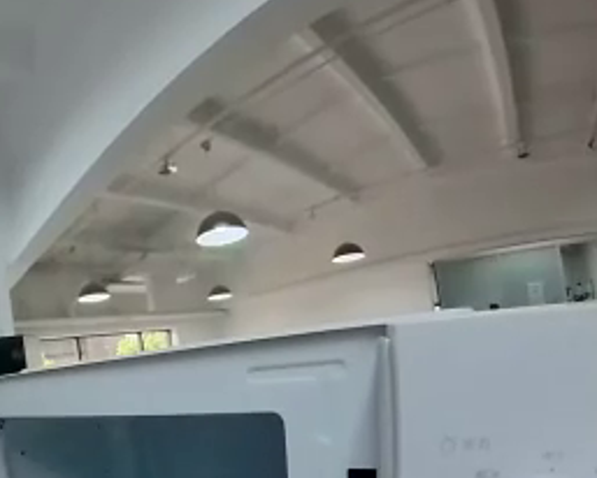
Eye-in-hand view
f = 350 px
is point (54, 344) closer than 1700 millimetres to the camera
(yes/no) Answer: No.
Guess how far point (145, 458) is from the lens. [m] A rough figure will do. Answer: 0.39 metres.
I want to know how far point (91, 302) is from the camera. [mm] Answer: 4421 millimetres.
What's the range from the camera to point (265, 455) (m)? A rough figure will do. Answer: 0.38 metres.
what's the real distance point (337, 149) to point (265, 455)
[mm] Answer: 5129 millimetres.
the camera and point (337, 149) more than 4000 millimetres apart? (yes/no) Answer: Yes.
